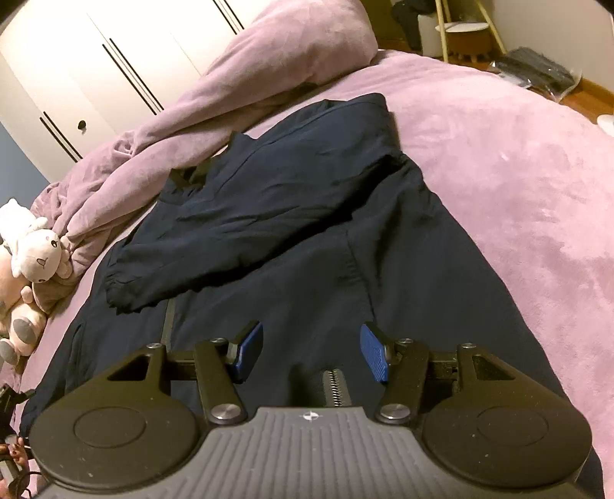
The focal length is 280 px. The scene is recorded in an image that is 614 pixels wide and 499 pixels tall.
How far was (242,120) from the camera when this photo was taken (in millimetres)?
569

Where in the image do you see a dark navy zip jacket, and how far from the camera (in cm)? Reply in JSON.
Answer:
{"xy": [307, 246], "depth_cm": 23.2}

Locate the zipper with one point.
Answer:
(336, 388)

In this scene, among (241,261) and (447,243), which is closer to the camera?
(447,243)

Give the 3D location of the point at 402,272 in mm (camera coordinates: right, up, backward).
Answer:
(61, -9, -181)

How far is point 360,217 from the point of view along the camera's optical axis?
0.230 metres

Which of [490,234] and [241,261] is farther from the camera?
[241,261]

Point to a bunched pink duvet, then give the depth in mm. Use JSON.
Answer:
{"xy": [238, 88], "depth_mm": 508}

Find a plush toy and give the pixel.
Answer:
(35, 246)

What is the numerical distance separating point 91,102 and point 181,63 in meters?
0.766

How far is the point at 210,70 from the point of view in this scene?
547mm

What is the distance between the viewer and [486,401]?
52mm

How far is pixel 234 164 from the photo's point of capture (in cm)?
36.5

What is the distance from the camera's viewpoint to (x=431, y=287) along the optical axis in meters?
0.166

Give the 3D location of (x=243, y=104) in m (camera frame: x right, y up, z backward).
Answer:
(-0.142, 0.333, -0.544)

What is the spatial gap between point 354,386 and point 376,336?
64 mm

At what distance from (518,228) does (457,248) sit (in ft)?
0.177

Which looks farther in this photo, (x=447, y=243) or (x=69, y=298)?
(x=69, y=298)

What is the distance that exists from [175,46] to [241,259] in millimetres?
2040

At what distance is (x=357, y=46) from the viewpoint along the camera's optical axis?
470mm

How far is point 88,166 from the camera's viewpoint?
638 mm
